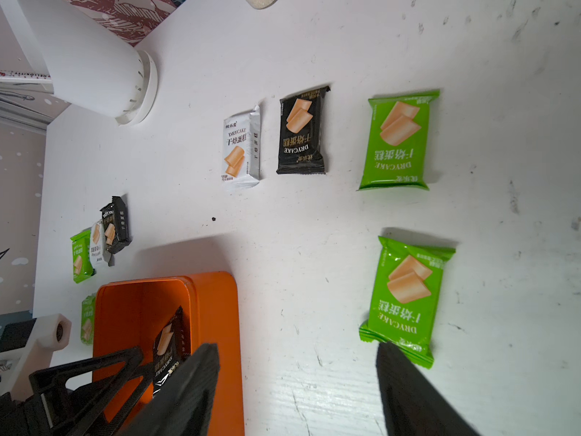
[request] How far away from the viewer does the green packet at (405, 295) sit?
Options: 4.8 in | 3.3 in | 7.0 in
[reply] 7.0 in
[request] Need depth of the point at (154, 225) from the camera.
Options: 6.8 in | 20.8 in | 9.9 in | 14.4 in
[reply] 14.4 in
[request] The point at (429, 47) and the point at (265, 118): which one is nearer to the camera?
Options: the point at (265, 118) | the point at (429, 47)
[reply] the point at (429, 47)
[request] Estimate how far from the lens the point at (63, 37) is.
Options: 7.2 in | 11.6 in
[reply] 11.6 in
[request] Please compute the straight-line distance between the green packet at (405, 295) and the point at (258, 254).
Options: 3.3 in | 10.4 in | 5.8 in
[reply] 5.8 in
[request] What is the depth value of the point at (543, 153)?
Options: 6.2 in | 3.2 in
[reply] 6.2 in
